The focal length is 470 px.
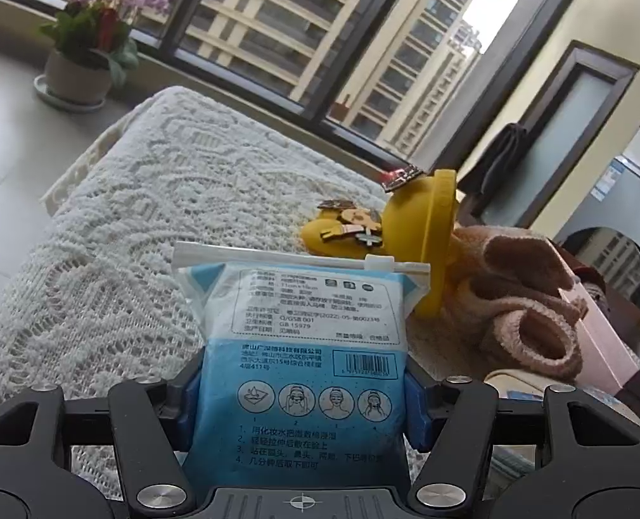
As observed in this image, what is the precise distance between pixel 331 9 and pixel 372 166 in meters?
0.69

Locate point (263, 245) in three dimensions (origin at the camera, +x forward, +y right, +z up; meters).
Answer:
(0.260, -0.031, 0.008)

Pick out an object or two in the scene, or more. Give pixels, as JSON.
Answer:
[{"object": "white lace tablecloth", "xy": [96, 269]}]

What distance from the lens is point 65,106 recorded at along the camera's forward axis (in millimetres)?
1339

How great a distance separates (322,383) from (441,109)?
6.992ft

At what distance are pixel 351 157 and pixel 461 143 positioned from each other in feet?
1.77

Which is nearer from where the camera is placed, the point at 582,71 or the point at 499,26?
the point at 582,71

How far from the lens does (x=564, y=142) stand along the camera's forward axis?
158.7 centimetres

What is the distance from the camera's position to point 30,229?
89.2 centimetres

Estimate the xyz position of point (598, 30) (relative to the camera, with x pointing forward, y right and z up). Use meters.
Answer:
(1.506, 1.137, 0.907)

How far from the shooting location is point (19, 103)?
4.048ft

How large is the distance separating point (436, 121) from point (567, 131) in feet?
2.13

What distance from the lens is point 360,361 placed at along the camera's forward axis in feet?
0.36

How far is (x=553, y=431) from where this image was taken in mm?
77

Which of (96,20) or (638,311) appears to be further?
(96,20)

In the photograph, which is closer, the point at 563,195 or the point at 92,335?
the point at 92,335

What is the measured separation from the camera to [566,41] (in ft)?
5.49

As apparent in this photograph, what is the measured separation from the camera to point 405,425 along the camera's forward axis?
4.27 inches
